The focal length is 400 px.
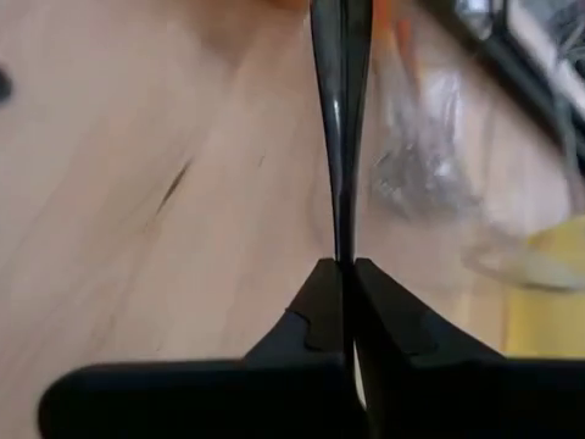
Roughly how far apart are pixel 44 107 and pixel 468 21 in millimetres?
370

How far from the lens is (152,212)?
0.608 feet

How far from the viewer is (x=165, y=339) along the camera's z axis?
0.175 m

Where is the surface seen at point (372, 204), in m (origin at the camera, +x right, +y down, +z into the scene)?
(0.055, -0.010, 0.269)

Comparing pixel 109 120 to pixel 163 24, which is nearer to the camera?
pixel 109 120

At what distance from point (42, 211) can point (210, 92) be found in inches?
4.11

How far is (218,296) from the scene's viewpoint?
194 mm

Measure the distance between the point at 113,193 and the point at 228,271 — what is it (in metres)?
0.065

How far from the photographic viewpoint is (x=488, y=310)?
1.036 feet

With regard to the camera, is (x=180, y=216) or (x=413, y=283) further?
(x=413, y=283)

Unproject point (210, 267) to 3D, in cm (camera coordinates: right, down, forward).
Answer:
(-4.0, 2.3, 19.4)

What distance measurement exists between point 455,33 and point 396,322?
0.403m

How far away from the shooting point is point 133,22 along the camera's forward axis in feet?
0.665

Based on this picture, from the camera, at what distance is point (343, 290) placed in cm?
8.5

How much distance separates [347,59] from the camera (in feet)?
0.361

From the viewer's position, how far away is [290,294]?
21.6 cm

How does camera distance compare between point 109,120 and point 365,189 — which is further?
point 365,189
